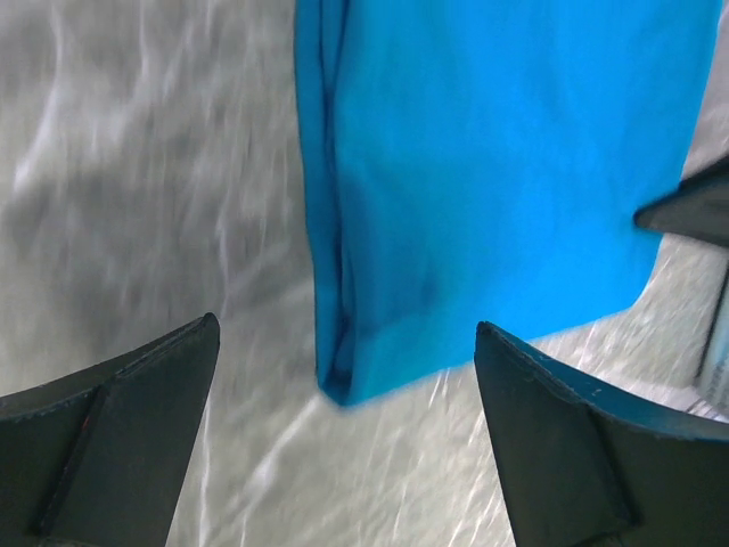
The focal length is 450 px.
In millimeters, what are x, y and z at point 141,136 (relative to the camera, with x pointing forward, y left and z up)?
(131, 66, 42)

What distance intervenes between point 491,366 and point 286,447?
0.12m

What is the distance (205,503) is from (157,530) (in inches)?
3.65

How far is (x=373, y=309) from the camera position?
173mm

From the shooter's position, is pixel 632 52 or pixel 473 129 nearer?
pixel 473 129

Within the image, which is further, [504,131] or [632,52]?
[632,52]

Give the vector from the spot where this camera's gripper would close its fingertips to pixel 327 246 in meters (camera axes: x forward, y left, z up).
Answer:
(0.021, 0.008, 0.029)

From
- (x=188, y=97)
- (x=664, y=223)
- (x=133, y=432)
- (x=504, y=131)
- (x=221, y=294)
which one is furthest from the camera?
(x=664, y=223)

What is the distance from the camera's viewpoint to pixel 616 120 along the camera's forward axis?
0.737 ft

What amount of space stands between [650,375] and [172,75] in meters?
0.50

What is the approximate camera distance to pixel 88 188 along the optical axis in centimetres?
12.8

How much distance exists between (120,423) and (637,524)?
0.307 feet

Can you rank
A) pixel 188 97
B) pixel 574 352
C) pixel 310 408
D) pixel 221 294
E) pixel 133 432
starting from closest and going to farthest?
pixel 133 432 < pixel 188 97 < pixel 221 294 < pixel 310 408 < pixel 574 352

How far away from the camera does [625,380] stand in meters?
0.41

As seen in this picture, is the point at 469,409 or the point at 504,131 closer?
the point at 504,131

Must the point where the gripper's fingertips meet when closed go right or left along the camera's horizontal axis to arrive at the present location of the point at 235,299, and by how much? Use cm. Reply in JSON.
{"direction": "left", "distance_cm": 4.2}

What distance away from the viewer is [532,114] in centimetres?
19.1

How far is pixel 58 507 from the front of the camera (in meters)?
0.07

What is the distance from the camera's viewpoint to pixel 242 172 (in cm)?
15.1

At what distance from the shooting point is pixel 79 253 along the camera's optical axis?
13.3cm

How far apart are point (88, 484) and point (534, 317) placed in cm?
20.6

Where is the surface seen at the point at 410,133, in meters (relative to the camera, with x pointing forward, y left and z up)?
(0.163, -0.017, 0.052)

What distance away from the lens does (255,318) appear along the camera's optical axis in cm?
17.3

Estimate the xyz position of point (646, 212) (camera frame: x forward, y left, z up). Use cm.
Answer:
(25.6, -16.4, 3.7)

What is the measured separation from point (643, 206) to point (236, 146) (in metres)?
0.23

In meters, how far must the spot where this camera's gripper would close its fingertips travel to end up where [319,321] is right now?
0.04

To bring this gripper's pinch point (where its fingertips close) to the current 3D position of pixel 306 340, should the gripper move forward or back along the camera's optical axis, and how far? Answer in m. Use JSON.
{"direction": "forward", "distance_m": 0.042}
